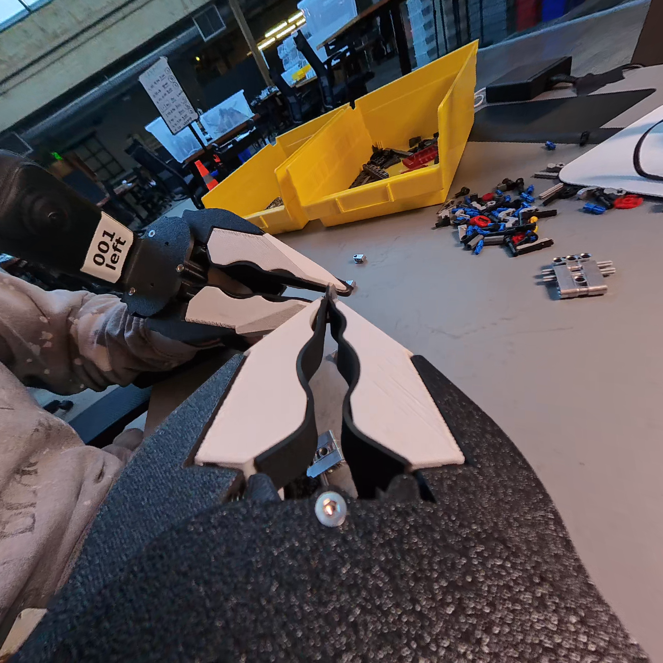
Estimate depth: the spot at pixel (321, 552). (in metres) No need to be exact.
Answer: around 0.05 m
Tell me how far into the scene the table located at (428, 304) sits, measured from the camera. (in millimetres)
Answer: around 248 mm
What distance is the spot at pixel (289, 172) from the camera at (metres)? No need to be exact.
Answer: around 0.40 m
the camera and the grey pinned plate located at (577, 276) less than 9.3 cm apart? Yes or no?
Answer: no
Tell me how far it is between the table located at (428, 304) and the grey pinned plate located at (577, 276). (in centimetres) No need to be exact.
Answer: around 10 cm
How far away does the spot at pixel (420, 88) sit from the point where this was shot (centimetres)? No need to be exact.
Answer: around 48 cm
